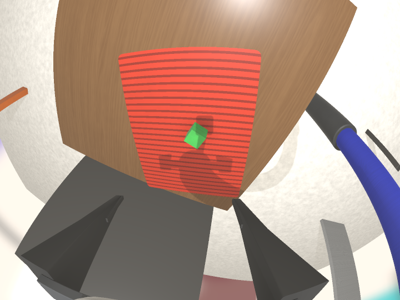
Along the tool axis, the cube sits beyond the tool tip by 10.9 in.
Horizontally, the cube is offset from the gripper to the right.
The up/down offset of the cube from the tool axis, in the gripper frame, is 0.2 in up.
